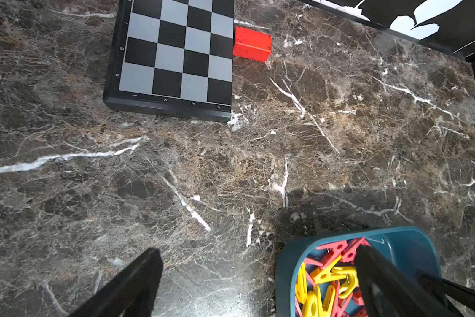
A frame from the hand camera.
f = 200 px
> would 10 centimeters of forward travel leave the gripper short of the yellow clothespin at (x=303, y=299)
no
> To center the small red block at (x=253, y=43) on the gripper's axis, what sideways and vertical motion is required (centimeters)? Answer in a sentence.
Aligning the claw with the small red block at (x=253, y=43) in gripper coordinates takes 0.3 centimeters to the left and 7.6 centimeters up.
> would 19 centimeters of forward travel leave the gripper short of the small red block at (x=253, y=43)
yes
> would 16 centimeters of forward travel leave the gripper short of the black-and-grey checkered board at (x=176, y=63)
yes
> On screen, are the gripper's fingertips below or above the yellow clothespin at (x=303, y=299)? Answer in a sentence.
The gripper's fingertips appear above the yellow clothespin at (x=303, y=299) in the photo.
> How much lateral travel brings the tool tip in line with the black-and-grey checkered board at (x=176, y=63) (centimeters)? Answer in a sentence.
Measured left/right from the fingertips, the black-and-grey checkered board at (x=176, y=63) sits 9.9 centimeters to the left.
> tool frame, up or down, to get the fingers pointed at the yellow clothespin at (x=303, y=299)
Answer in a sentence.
In the tool frame, the vertical direction toward the yellow clothespin at (x=303, y=299) is down.
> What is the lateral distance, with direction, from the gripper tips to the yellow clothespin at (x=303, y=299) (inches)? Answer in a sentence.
The horizontal offset in the image from the tool tip to the yellow clothespin at (x=303, y=299) is 2.5 inches to the right.
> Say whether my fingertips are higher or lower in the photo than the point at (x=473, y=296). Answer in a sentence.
The fingertips are higher in the photo.
